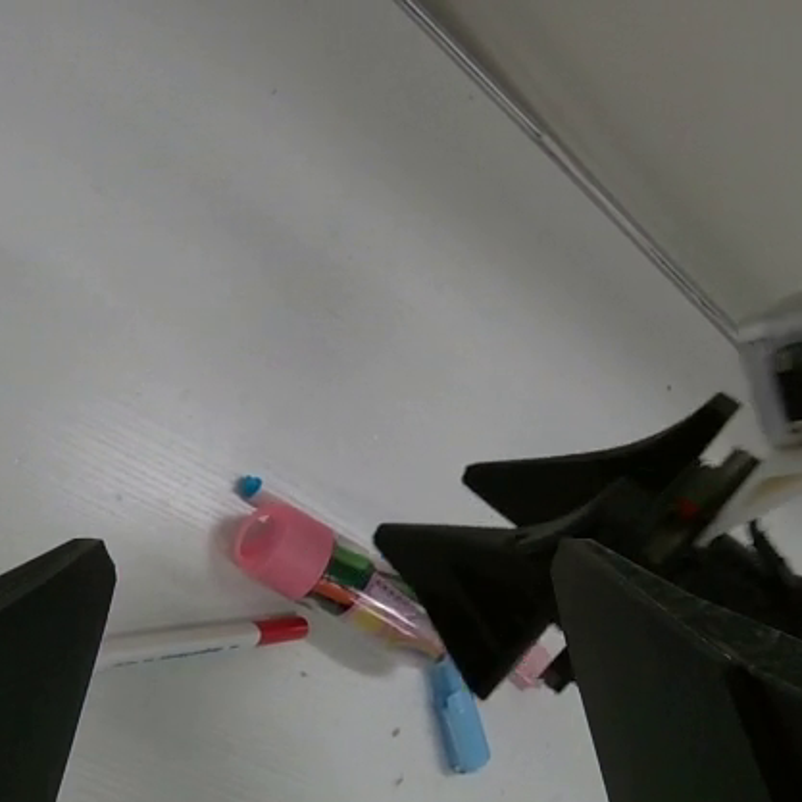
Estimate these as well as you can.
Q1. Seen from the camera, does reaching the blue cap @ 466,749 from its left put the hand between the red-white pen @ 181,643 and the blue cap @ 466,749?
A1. yes

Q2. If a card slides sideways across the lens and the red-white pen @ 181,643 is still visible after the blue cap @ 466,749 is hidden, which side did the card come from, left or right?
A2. right

